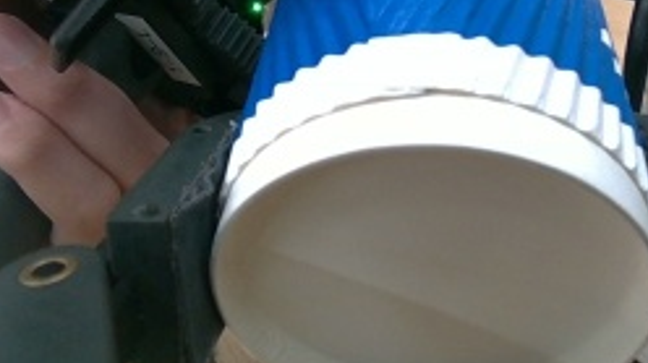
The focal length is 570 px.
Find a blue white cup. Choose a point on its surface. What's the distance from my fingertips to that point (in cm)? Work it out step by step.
Where the fingertips would meet: at (427, 149), depth ≈ 11.2 cm
Blue white cup: at (440, 270), depth ≈ 6.9 cm
Forward = object depth − fingertip depth = 6.9 − 11.2 = -4.3 cm
Right of the fingertips ≈ -0.2 cm
Down from the fingertips ≈ 1.2 cm
Straight-line distance = √(forward² + right² + down²) = √((-4.3)² + (-0.2)² + 1.2²) = 4.5 cm
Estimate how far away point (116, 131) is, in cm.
13.2
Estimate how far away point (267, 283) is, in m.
0.073
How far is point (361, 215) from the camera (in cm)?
6.6
